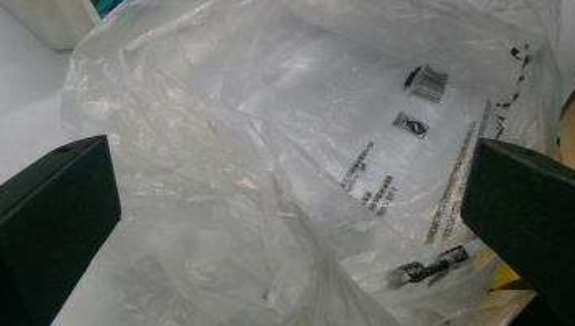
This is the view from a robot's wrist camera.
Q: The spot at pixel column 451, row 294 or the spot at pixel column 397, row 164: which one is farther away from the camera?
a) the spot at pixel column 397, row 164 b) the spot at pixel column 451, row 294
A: a
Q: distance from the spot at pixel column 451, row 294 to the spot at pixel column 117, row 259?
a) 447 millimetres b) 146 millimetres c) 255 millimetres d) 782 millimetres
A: b
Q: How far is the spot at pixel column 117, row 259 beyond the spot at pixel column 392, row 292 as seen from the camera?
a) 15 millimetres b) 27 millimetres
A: b
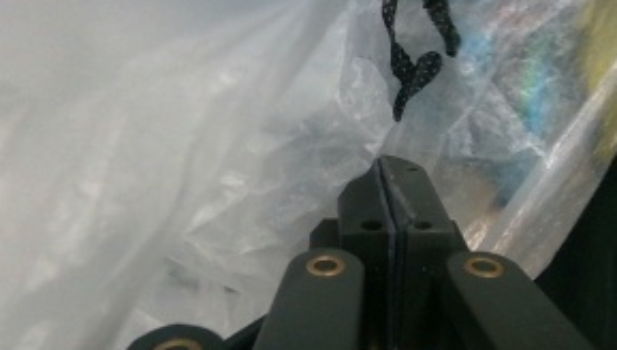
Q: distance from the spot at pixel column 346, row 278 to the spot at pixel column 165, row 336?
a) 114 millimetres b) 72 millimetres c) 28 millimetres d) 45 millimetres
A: c
